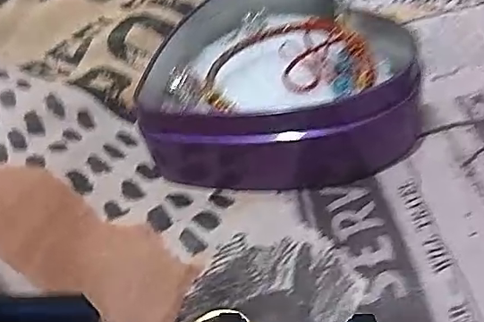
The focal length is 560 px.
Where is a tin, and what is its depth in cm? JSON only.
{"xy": [277, 150], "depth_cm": 17.6}
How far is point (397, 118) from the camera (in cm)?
17.7
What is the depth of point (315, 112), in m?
0.167
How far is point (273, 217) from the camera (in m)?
0.179
